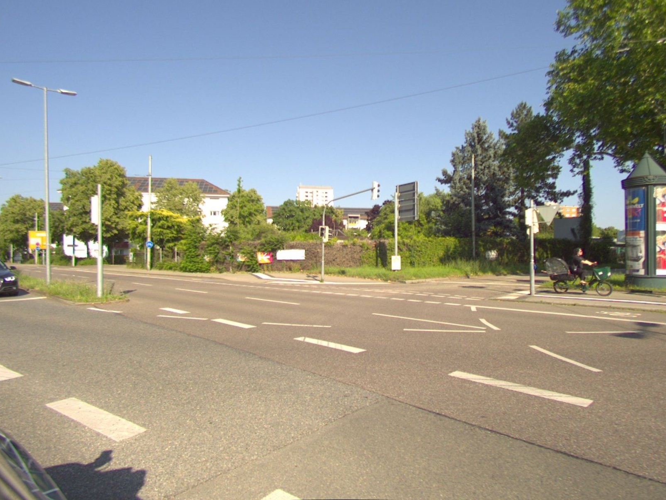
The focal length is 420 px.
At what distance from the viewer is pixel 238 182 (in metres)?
59.7

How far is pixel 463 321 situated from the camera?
9146mm

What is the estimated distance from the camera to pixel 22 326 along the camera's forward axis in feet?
30.3

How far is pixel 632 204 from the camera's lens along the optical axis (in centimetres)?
1622

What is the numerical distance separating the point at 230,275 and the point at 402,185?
49.7ft

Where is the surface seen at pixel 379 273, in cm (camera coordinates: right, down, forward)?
(298, 145, 2650)

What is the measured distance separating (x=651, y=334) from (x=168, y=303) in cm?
1262

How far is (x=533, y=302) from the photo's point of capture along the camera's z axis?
12.7 meters

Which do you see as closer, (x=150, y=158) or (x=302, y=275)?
(x=302, y=275)

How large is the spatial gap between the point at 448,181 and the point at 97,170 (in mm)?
52022

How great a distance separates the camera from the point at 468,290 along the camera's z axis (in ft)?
60.0

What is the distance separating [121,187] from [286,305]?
2394 inches

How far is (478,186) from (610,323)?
32918mm

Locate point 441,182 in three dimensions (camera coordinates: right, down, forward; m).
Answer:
(11.13, -6.69, 42.19)

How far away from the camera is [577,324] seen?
27.7 feet

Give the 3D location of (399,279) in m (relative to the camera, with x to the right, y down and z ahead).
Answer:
(3.94, 1.68, 24.20)

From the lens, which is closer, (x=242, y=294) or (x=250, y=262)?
(x=242, y=294)

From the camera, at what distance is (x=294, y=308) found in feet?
38.3

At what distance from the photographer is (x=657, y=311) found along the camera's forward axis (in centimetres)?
1039

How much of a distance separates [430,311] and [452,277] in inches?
634

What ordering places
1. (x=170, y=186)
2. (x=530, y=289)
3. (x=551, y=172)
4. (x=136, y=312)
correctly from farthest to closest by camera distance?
(x=170, y=186) → (x=551, y=172) → (x=530, y=289) → (x=136, y=312)

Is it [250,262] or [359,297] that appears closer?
[359,297]

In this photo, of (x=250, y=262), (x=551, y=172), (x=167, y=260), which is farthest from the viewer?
(x=167, y=260)
